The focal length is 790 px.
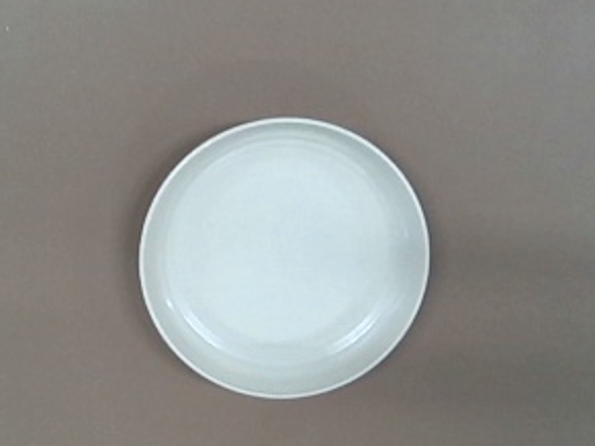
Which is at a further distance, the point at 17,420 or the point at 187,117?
the point at 17,420

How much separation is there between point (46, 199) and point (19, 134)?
0.157 ft

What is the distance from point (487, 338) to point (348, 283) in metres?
0.114

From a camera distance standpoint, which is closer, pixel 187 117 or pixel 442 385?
pixel 187 117

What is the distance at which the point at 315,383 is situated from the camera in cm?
57.1

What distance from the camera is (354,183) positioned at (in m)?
0.552

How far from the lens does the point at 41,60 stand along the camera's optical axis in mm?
522

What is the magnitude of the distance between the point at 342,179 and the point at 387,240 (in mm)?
54

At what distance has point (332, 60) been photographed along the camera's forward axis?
21.22 inches

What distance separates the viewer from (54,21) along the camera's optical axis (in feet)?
1.697

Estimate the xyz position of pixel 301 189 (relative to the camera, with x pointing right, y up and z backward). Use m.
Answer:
(0.002, 0.023, -0.552)

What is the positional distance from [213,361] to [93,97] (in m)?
0.203

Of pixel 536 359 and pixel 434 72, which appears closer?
pixel 434 72

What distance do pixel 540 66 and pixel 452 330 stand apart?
0.194 metres

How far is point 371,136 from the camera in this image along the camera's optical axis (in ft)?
1.811

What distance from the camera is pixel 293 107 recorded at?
0.543m

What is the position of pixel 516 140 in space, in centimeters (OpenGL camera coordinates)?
(15.0, 5.6, -56.2)

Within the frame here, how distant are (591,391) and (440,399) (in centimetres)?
11.5

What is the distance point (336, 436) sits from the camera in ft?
1.966

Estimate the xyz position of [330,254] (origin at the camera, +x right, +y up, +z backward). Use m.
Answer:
(0.022, -0.023, -0.565)

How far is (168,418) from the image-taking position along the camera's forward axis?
1.919 ft
